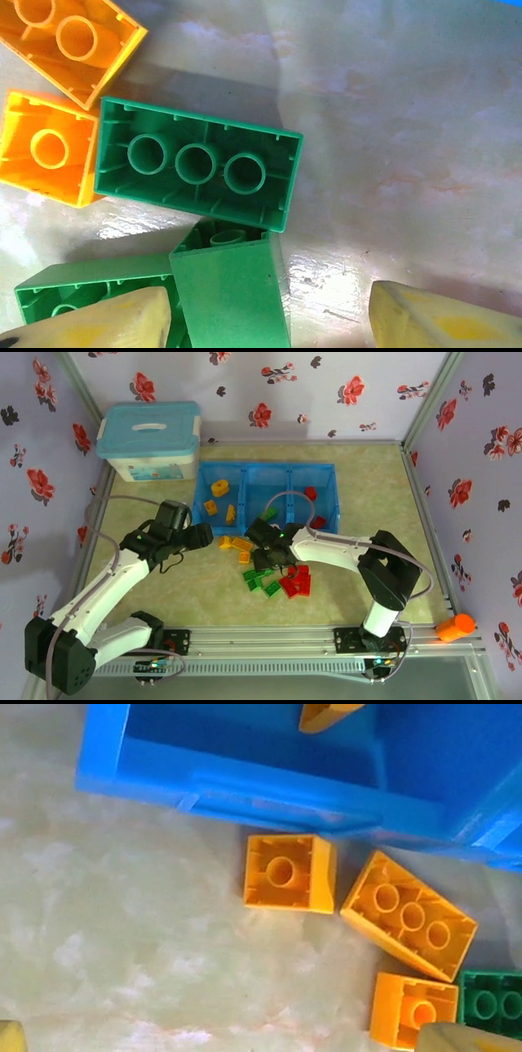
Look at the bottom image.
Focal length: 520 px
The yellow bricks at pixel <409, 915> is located 17 centimeters from the end effector's fingertips.
